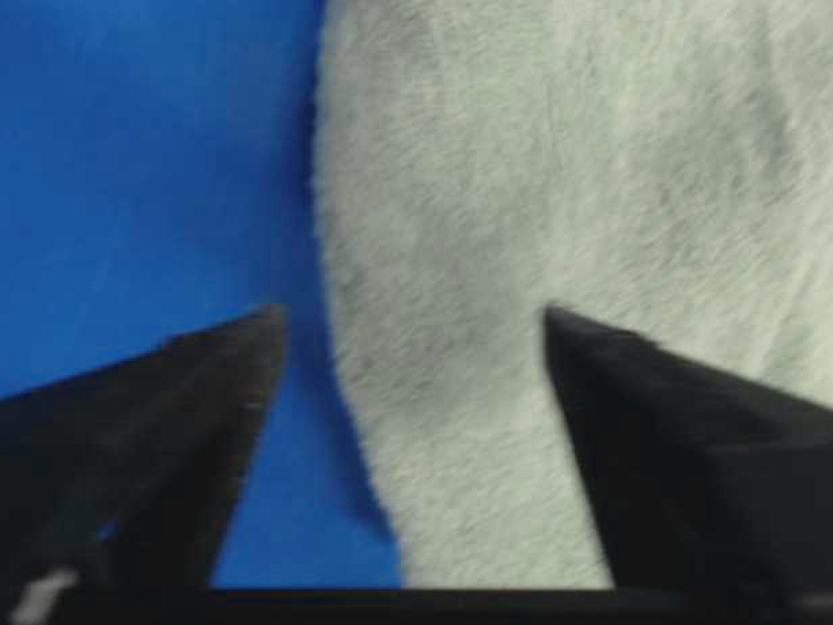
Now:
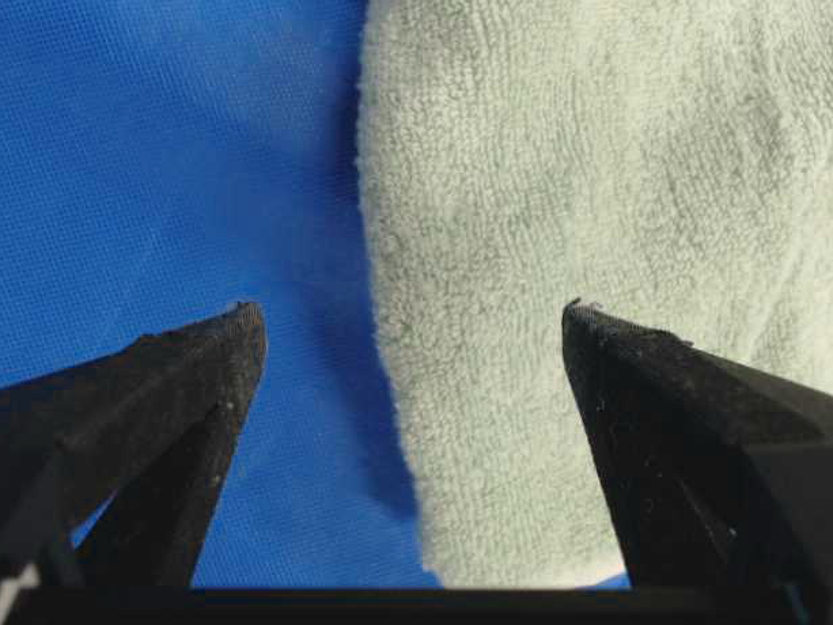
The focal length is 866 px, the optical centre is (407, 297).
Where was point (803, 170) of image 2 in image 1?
[814, 177]
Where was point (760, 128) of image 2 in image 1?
[764, 131]
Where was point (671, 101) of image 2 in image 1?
[663, 103]
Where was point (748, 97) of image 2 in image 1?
[749, 96]
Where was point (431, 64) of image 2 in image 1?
[386, 76]
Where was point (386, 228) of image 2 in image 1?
[342, 257]
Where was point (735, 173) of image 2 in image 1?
[736, 182]
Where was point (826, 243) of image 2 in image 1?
out of view
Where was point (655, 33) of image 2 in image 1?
[644, 27]
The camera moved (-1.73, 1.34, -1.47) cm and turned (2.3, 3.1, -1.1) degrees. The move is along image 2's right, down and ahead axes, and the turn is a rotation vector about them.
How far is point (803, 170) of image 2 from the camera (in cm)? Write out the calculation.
Same point in image 1: (814, 177)
Lens distortion: small
With the camera's turn undone = (814, 177) rotated by (-2.3, -3.1, 1.1) degrees = (758, 222)
Parallax in y = 222 - 170 = 52 px
Pixels from centre = 222 - 297 = -75 px
Depth = (focal length * move down - pixels from centre * move ahead) / parallax = (866 * 1.34 - (-75) * (-1.47)) / 52 = (1160.44 - 110.25) / 52 = 1050.19 / 52 = 20.2 cm
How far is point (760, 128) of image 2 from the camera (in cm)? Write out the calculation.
Same point in image 1: (764, 131)
Lens distortion: small
With the camera's turn undone = (764, 131) rotated by (-2.3, -3.1, 1.1) degrees = (711, 176)
Parallax in x = 711 - 760 = -49 px
Pixels from centre = 711 - 407 = 304 px
Depth = (focal length * move right - pixels from centre * move ahead) / parallax = (866 * (-1.73) - 304 * (-1.47)) / (-49) = (-1498.18 - (-446.88)) / (-49) = -1051.3 / (-49) = 21.5 cm
